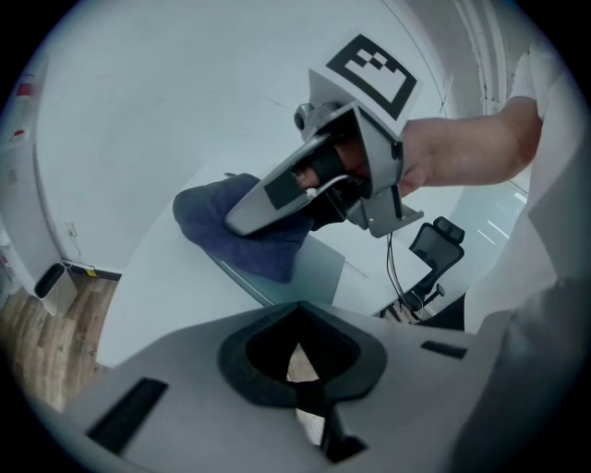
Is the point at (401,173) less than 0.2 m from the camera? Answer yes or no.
Yes
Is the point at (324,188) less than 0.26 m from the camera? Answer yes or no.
Yes
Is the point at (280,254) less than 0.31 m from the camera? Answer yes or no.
Yes
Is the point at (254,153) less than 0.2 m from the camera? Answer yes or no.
No
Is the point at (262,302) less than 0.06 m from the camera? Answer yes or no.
No
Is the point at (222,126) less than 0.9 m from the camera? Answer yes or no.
Yes
